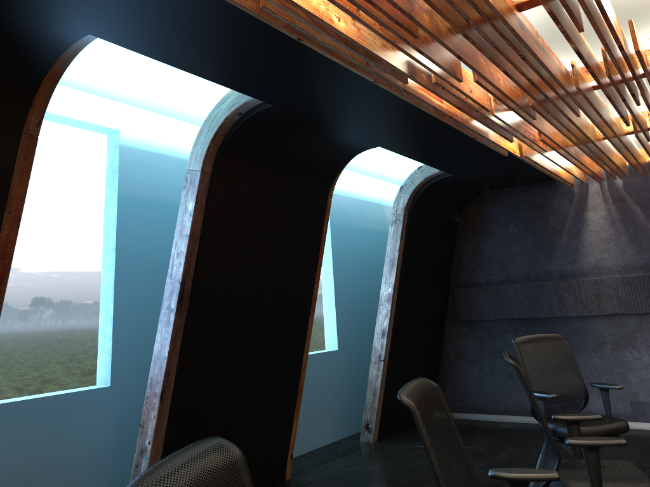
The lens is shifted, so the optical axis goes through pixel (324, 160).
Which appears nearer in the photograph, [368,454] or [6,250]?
[6,250]

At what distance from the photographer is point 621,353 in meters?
6.71

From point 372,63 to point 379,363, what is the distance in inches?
183

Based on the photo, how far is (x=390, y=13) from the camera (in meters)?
2.70

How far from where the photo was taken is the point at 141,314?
16.3 feet

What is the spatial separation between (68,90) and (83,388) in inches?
98.4

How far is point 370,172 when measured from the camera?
8532mm

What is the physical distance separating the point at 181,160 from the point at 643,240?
5.55 metres

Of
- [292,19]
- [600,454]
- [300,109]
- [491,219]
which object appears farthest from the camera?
[491,219]

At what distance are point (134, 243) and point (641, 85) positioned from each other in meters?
4.30

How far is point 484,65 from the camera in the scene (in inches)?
140

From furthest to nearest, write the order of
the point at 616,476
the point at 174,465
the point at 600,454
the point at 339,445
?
the point at 339,445 > the point at 600,454 > the point at 616,476 > the point at 174,465

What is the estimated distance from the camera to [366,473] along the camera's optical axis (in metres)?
5.39

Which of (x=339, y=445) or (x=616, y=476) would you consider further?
(x=339, y=445)

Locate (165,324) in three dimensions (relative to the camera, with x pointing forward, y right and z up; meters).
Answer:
(4.23, -1.21, -1.25)

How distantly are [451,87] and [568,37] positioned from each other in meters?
0.89

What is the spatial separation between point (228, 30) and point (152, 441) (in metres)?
3.06

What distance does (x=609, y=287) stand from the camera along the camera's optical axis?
6884 mm

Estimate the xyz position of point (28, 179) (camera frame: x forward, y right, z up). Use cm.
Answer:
(327, -174, -11)

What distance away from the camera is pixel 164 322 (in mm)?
4242

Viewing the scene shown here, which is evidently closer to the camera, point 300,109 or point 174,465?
point 174,465

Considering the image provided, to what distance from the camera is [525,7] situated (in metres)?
3.07

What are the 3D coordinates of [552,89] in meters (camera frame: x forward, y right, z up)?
(3.82, 1.56, 0.49)
